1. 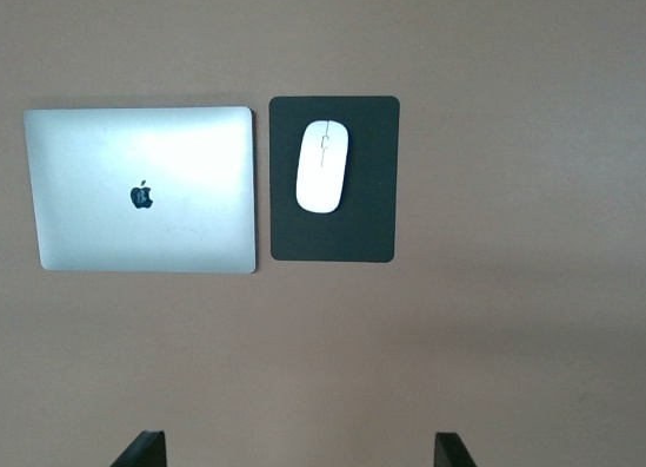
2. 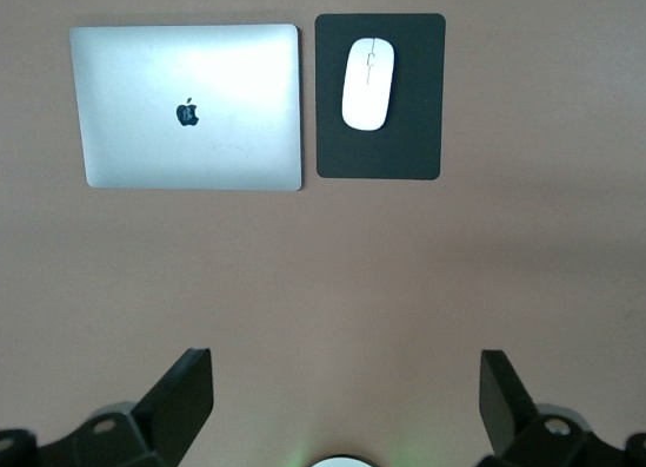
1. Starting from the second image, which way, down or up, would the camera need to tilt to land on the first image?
Up
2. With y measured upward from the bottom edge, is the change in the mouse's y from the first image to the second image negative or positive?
Positive
